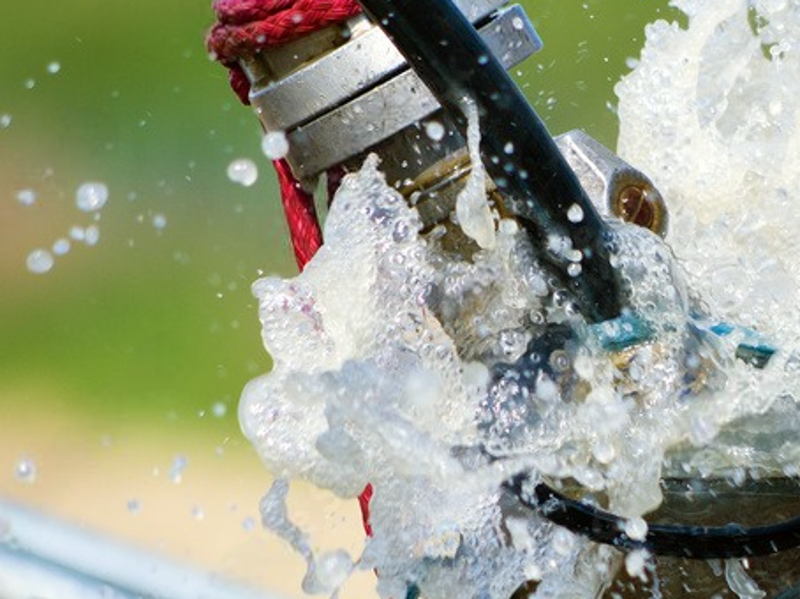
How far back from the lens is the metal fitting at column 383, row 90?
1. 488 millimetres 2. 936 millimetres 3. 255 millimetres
2. 936 millimetres

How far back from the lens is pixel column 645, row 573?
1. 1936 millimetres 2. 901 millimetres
2. 901 millimetres

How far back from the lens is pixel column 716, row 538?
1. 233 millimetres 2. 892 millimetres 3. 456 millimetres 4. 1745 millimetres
2. 892 millimetres

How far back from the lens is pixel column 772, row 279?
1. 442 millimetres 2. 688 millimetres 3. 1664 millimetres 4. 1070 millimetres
4. 1070 millimetres

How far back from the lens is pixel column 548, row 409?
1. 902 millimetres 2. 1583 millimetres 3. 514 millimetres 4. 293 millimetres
1. 902 millimetres

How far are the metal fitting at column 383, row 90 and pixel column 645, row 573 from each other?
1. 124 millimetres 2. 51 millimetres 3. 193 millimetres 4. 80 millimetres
3. 193 millimetres

